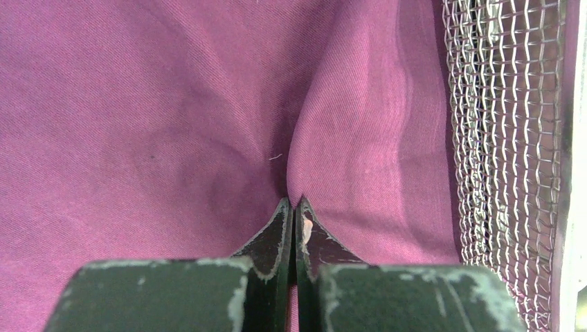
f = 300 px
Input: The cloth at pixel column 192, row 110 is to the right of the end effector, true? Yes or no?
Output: No.
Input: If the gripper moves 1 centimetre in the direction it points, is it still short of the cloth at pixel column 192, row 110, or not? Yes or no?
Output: Yes.
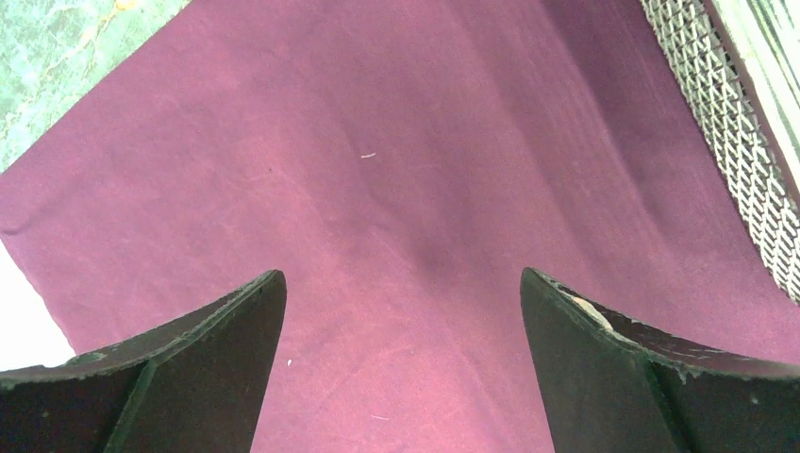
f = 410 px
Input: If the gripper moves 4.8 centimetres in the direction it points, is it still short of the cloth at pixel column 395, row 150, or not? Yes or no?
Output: Yes.
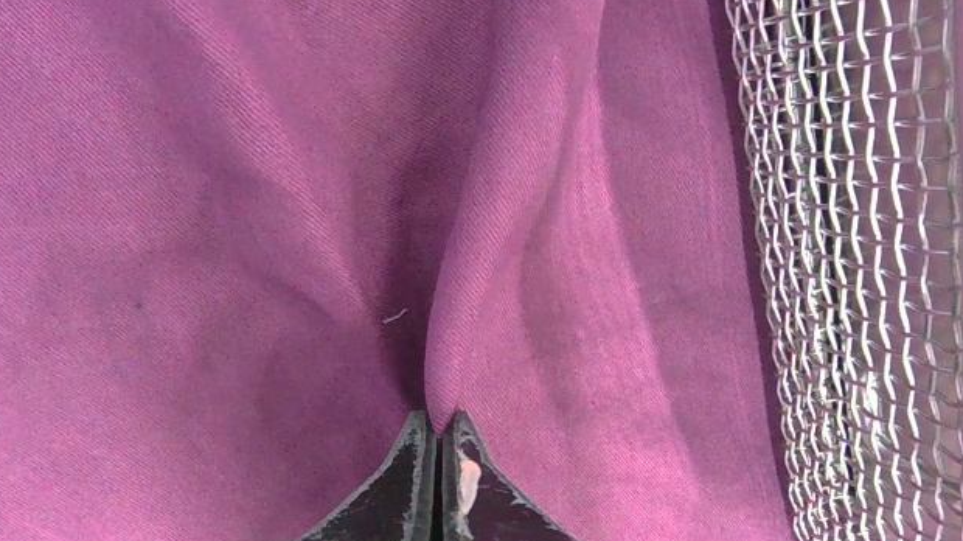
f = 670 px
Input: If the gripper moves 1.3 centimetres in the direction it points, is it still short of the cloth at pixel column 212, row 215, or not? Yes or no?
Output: Yes.
